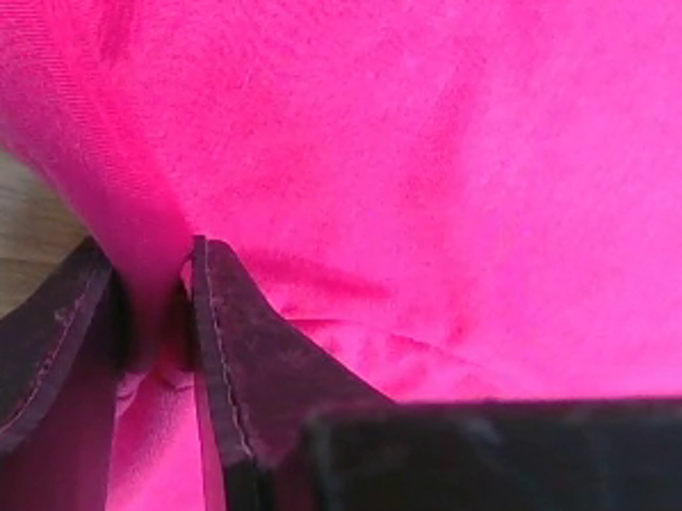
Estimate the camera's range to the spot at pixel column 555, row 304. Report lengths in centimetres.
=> 22
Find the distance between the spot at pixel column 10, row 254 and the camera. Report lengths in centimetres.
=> 17
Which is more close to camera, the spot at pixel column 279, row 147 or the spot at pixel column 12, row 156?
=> spot at pixel column 12, row 156
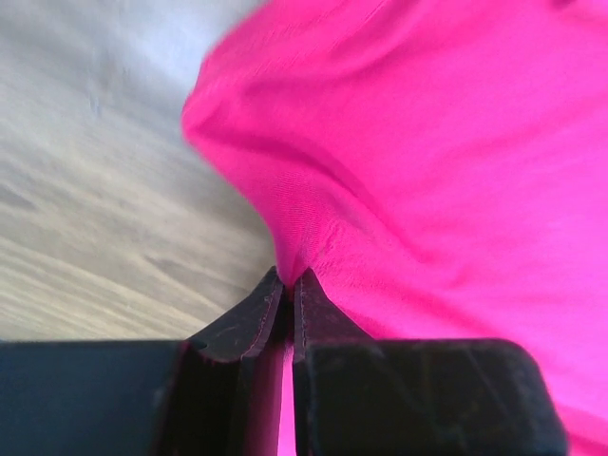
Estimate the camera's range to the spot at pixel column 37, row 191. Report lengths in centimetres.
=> 15
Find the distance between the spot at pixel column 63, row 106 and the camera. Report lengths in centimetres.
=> 13
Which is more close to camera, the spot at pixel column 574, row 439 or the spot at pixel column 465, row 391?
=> spot at pixel column 465, row 391
